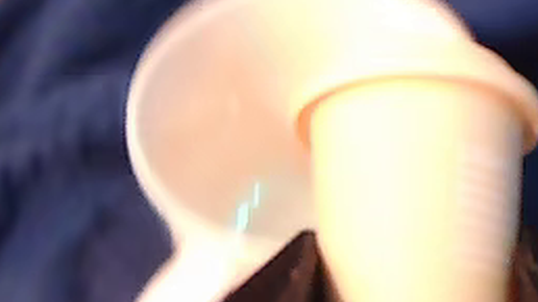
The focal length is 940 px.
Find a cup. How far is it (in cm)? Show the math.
Pixel: (418, 130)
Edges: (315, 217), (518, 217)
Span in the image = 518 - 315 = 203 px
Real span ≈ 2.6 cm
Depth = focal length × real span / span in the image = 940 × 2.6 / 203 = 12.0 cm
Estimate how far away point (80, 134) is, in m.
0.265
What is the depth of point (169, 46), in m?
0.226
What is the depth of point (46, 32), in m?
0.292
